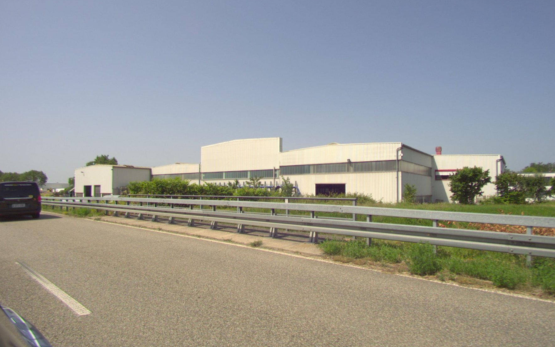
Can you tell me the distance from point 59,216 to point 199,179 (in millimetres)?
44875

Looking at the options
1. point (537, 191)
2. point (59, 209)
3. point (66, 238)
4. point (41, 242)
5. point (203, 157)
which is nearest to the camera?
point (41, 242)

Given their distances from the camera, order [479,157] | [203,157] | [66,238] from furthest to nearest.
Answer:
1. [203,157]
2. [479,157]
3. [66,238]

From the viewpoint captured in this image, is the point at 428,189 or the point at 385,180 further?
the point at 428,189

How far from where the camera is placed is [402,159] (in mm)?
40346

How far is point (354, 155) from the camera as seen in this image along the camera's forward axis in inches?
1719

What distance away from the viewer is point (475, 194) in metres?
32.8

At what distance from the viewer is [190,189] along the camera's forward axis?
20.6m

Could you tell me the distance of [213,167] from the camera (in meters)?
61.9

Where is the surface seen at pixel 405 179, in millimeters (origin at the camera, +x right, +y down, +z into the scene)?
(16899, 834, 41115)

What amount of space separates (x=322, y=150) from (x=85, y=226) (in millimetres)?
36806

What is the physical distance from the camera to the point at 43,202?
46.1 ft

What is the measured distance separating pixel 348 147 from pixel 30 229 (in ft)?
124

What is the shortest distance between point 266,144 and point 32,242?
45.0 metres

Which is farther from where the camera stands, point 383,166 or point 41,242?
point 383,166

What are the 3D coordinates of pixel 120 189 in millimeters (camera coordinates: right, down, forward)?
(-35059, 3552, 69780)

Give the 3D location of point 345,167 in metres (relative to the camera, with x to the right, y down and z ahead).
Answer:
(9.72, -0.80, 44.69)

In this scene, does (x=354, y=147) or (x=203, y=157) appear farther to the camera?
(x=203, y=157)

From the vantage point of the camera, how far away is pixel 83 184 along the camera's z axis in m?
77.6

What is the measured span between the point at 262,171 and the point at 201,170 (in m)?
16.4

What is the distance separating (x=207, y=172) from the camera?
206ft

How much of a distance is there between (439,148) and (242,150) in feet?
119

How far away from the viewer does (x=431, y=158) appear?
5412 centimetres
